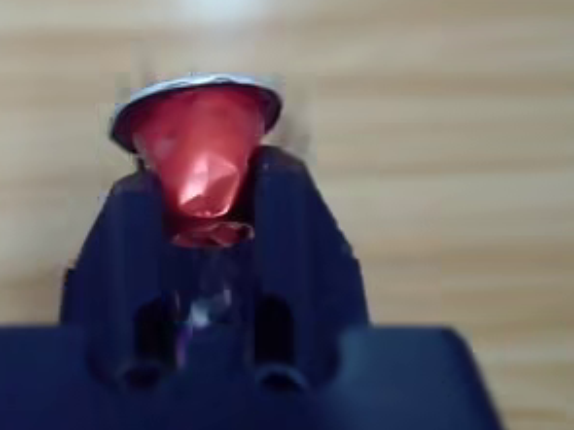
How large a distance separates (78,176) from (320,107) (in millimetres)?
162

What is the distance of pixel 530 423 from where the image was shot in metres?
0.346

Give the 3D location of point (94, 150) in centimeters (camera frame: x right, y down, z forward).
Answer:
(-11.9, -4.0, 34.6)

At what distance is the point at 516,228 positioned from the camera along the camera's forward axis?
15.15 inches

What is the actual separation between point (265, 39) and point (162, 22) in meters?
0.072

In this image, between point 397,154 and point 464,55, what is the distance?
9.6cm

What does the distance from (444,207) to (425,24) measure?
0.453 feet

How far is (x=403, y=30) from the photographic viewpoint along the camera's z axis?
419 mm

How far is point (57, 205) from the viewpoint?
33.1 cm

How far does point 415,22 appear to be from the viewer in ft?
1.388

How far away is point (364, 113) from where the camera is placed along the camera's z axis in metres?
0.391

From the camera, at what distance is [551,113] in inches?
16.48

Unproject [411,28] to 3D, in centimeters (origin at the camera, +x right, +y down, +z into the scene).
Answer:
(8.7, -13.3, 42.0)

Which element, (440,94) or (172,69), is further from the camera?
(440,94)

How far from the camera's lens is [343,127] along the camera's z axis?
0.385 metres

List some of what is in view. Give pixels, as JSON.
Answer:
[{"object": "red capsule", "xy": [197, 150]}]

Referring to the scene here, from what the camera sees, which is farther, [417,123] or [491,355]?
[417,123]

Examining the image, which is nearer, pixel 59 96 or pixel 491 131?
pixel 59 96
